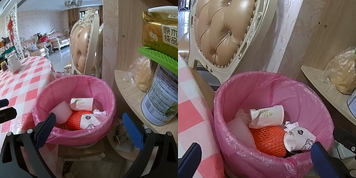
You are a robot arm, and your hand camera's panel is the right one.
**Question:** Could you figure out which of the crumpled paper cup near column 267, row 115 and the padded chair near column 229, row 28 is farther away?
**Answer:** the padded chair

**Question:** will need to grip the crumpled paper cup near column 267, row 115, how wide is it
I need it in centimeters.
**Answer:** 4.8 cm

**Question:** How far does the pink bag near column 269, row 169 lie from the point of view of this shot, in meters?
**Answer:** 0.174 m

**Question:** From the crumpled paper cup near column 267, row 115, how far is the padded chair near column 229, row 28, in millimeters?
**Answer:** 357 mm

